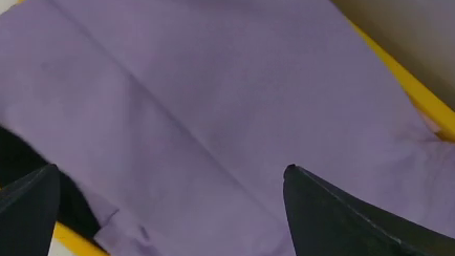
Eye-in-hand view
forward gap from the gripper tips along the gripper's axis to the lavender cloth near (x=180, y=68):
7 cm
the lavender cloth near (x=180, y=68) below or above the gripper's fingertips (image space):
above
